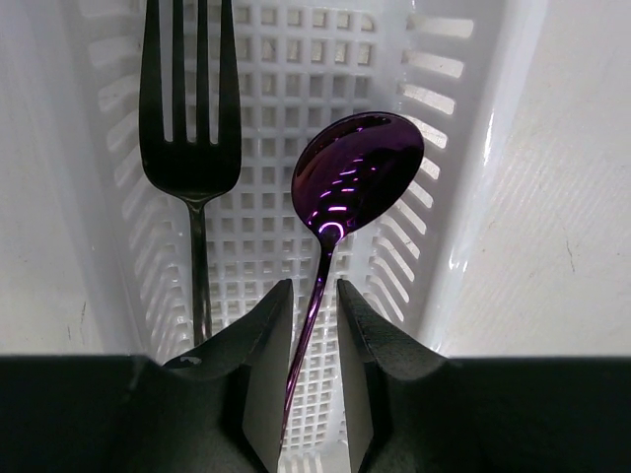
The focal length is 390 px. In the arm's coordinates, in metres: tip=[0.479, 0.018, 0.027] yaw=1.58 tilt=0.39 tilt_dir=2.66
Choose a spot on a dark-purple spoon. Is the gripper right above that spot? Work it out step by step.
Dark-purple spoon: at (358, 173)
Where the gripper would land: (313, 286)
Gap right in the picture ~ 0.015 m
Gap up in the picture ~ 0.046 m
Picture right, in the arm's axes = (cos(yaw), sin(yaw)) = (cos(1.58), sin(1.58)) = (-0.009, 1.000)
Picture up, in the arm's axes = (-sin(yaw), cos(yaw)) = (-1.000, -0.009)
Move = gap right * picture right + gap up * picture up = 0.015 * (-0.009, 1.000) + 0.046 * (-1.000, -0.009) = (-0.046, 0.015) m
Goal = tip + move = (0.479, 0.018) + (-0.046, 0.015) = (0.433, 0.033) m
Length of the move = sqrt((-0.046)**2 + 0.015**2) = 0.048 m
Lined up (within 0.02 m)? 0.048 >= 0.02, so no
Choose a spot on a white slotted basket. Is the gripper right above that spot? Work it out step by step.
White slotted basket: at (464, 148)
Where the gripper would land: (313, 286)
Gap right in the picture ~ 0.045 m
Gap up in the picture ~ 0.057 m
Picture right, in the arm's axes = (cos(yaw), sin(yaw)) = (cos(1.58), sin(1.58)) = (-0.009, 1.000)
Picture up, in the arm's axes = (-sin(yaw), cos(yaw)) = (-1.000, -0.009)
Move = gap right * picture right + gap up * picture up = 0.045 * (-0.009, 1.000) + 0.057 * (-1.000, -0.009) = (-0.057, 0.044) m
Goal = tip + move = (0.479, 0.018) + (-0.057, 0.044) = (0.422, 0.062) m
Length of the move = sqrt((-0.057)**2 + 0.044**2) = 0.072 m
Lined up (within 0.02 m)? 0.072 >= 0.02, so no
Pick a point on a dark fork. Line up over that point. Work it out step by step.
Dark fork: at (191, 166)
Where the gripper would land: (313, 286)
Gap right in the picture ~ -0.036 m
Gap up in the picture ~ 0.053 m
Picture right, in the arm's axes = (cos(yaw), sin(yaw)) = (cos(1.58), sin(1.58)) = (-0.009, 1.000)
Picture up, in the arm's axes = (-sin(yaw), cos(yaw)) = (-1.000, -0.009)
Move = gap right * picture right + gap up * picture up = -0.036 * (-0.009, 1.000) + 0.053 * (-1.000, -0.009) = (-0.053, -0.036) m
Goal = tip + move = (0.479, 0.018) + (-0.053, -0.036) = (0.426, -0.018) m
Length of the move = sqrt((-0.053)**2 + (-0.036)**2) = 0.064 m
Already lined up (within 0.02 m)? 0.064 >= 0.02, so no
